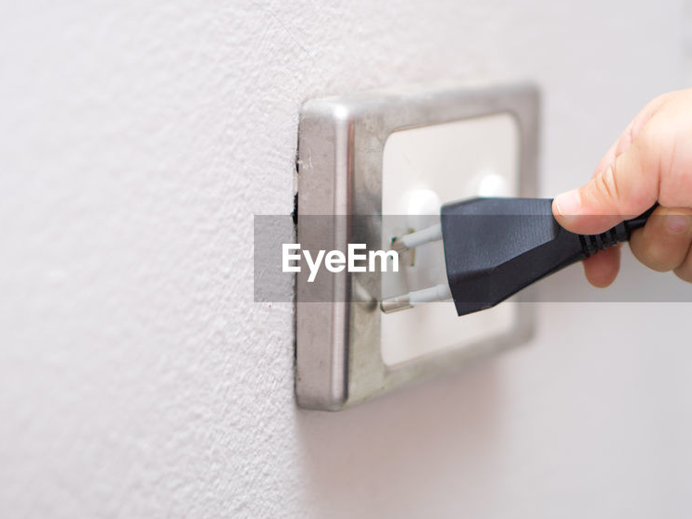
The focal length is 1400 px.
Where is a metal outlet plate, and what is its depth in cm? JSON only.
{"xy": [359, 221], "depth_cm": 35.1}
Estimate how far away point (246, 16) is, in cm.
33.3
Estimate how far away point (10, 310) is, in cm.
28.8
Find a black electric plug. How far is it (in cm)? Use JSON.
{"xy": [503, 250], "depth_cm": 34.2}
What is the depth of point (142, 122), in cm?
31.2
